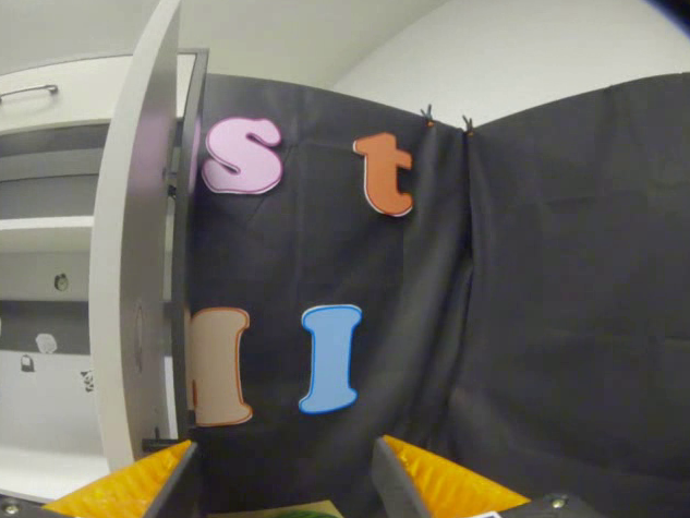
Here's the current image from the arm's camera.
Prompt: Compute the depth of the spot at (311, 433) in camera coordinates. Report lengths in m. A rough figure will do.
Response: 0.80

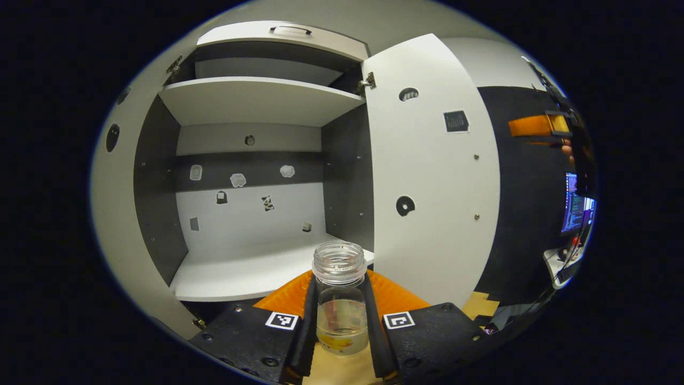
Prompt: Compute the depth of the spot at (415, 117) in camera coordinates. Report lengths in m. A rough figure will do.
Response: 0.25

